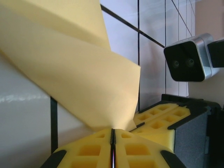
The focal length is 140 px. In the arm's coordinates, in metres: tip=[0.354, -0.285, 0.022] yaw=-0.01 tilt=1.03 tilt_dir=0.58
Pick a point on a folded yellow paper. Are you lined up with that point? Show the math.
Folded yellow paper: at (70, 70)
Spot straight below the gripper: (98, 131)
Error right in the image ≈ -0.030 m
Error up in the image ≈ 0.042 m
Image right, in the arm's axes = (cos(yaw), sin(yaw)) = (cos(-0.01), sin(-0.01)) = (1.000, -0.010)
Image up, in the arm's axes = (-sin(yaw), cos(yaw)) = (0.010, 1.000)
Move = error right × image right + error up × image up = -0.030 × (1.000, -0.010) + 0.042 × (0.010, 1.000) = (-0.030, 0.042) m
Target = tip + move = (0.354, -0.285) + (-0.030, 0.042) = (0.324, -0.243) m
Length of the move = √((-0.030)² + 0.042²) = 0.052 m
Lined up (within 0.02 m)? 0.052 ≥ 0.02, so no
